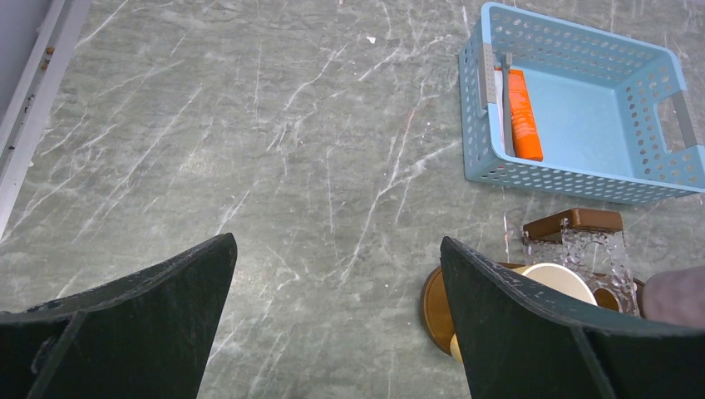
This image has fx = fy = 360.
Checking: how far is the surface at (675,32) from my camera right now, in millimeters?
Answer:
roughly 643 mm
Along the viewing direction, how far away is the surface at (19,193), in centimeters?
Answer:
roughly 32.4 cm
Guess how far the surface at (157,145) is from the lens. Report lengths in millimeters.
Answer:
roughly 366 mm
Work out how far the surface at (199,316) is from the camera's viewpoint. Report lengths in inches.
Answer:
roughly 4.5 in
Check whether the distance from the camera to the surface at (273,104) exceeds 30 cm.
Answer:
yes
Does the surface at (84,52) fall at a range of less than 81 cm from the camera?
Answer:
yes
